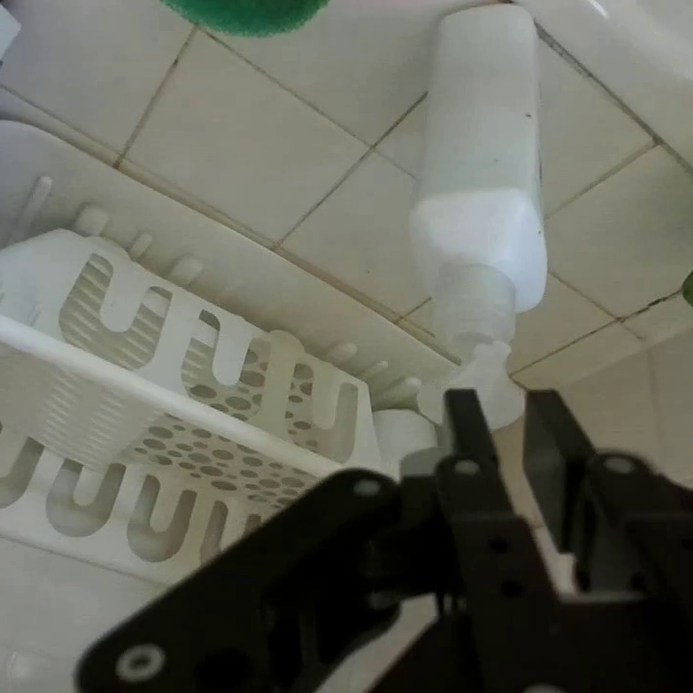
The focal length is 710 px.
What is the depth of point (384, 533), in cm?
11.7
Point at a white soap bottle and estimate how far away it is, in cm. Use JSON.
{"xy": [474, 218], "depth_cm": 25.4}
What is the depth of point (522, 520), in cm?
10.5
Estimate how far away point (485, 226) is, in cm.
25.4
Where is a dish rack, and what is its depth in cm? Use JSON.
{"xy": [64, 407], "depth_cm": 59.6}
